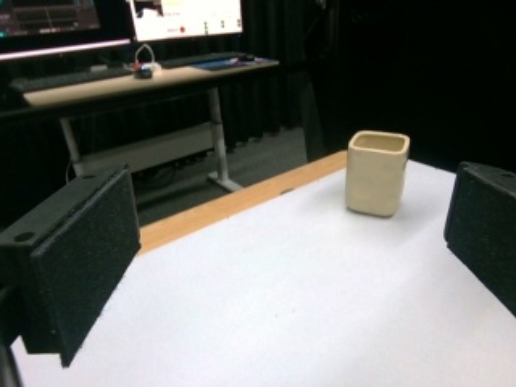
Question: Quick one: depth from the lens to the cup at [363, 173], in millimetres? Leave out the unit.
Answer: 506

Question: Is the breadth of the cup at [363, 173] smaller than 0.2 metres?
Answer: Yes

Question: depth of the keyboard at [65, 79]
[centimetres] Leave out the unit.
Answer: 128.3

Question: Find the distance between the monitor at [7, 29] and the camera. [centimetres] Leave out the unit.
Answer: 122.6

